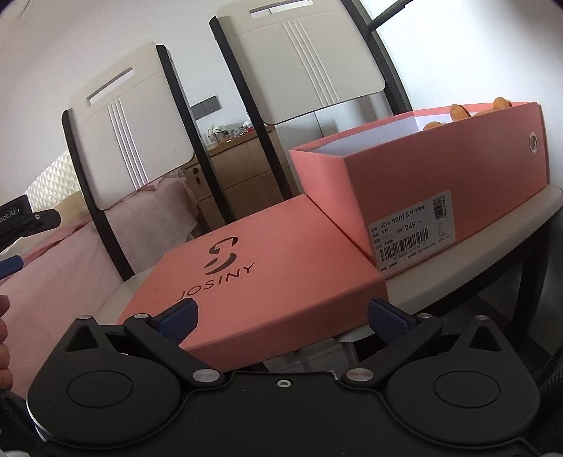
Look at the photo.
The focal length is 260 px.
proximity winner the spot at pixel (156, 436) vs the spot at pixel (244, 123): the spot at pixel (156, 436)
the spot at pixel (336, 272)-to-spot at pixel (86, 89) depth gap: 0.236 meters
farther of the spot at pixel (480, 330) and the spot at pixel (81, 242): the spot at pixel (81, 242)
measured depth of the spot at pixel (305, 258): 0.258 meters
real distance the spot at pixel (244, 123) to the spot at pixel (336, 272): 1.300 meters
